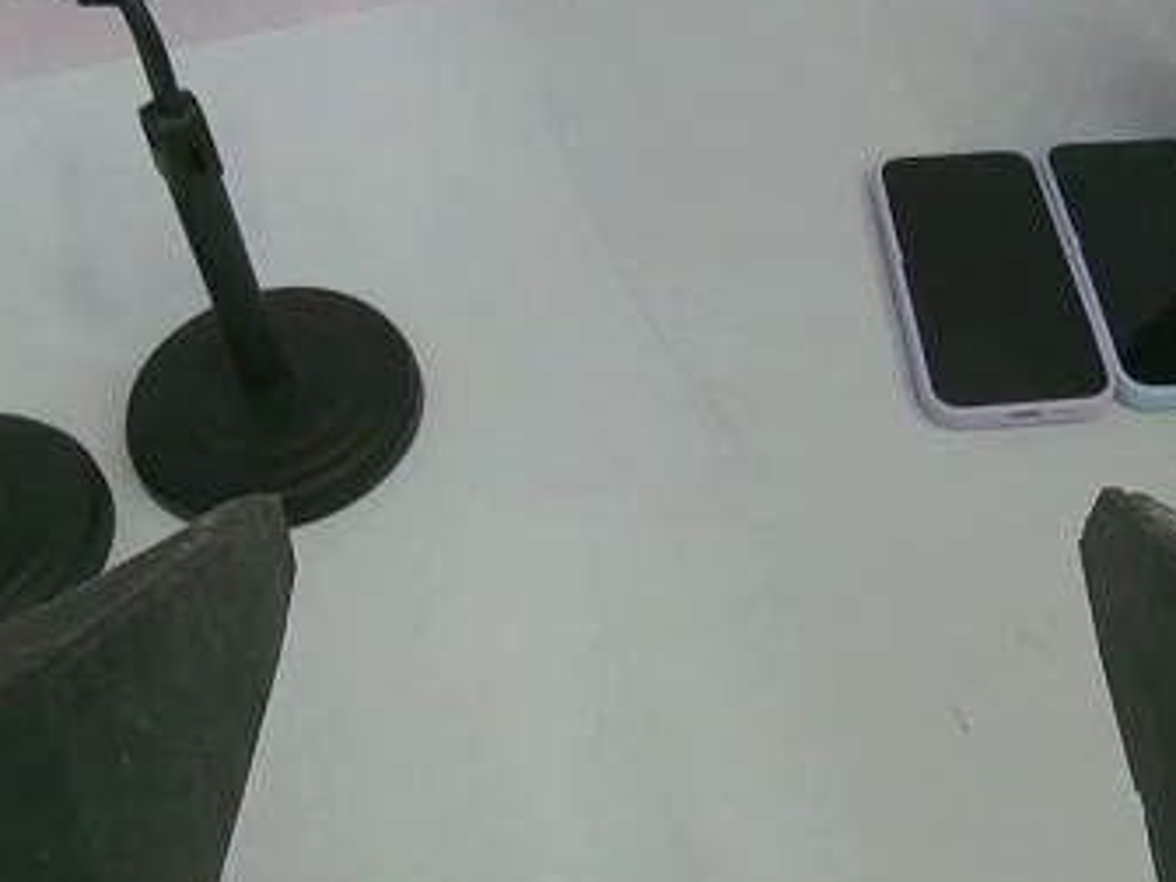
Input: Hit the phone stand near (285, 393) sideways toward the farthest side edge of the frame. Which way is that, left or right?
[A] left [B] right
Output: B
Input: If the black phone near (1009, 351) slid sideways at a constant speed, which way, left or right, would get it out of the photo later?
[A] left [B] right
Output: A
